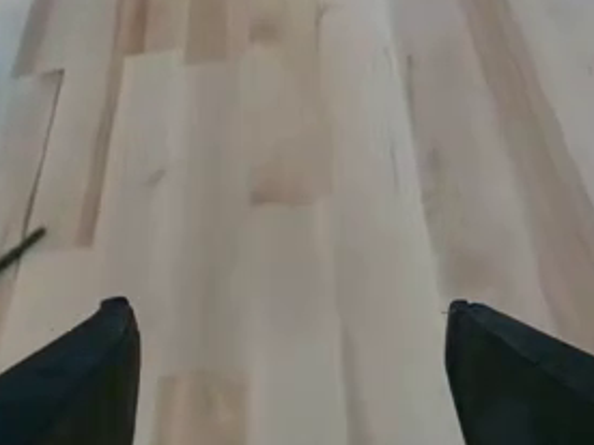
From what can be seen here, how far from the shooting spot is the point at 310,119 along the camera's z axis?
403 millimetres

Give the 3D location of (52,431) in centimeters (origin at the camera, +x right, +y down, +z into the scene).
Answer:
(-2.4, 2.0, 6.6)

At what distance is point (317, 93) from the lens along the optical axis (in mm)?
414

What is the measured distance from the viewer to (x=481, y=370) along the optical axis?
0.096 m

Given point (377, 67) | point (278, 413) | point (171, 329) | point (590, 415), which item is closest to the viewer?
point (590, 415)

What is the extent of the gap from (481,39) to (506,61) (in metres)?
0.023

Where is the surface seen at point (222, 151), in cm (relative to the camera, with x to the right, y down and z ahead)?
(-4.4, -4.1, 40.1)

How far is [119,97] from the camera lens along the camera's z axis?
44.5cm

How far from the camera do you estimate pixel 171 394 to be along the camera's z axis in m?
0.319

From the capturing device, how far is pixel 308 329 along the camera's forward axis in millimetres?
327

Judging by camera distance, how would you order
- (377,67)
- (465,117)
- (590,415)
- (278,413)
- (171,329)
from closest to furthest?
(590,415)
(278,413)
(171,329)
(465,117)
(377,67)

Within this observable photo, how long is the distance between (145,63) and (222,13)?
0.212 feet

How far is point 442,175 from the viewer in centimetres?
36.5

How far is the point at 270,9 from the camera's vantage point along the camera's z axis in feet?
1.535

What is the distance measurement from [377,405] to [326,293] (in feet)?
0.195

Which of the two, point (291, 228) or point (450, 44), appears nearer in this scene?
point (291, 228)

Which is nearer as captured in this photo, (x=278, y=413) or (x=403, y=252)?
(x=278, y=413)

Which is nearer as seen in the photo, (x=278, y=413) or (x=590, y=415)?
(x=590, y=415)

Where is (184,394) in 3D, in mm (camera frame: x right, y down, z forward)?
(-52, 79, 318)

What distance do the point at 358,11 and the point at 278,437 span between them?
0.907 feet

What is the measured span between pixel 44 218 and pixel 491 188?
0.247 meters

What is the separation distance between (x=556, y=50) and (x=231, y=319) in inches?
9.29

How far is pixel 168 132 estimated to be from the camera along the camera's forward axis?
0.418m
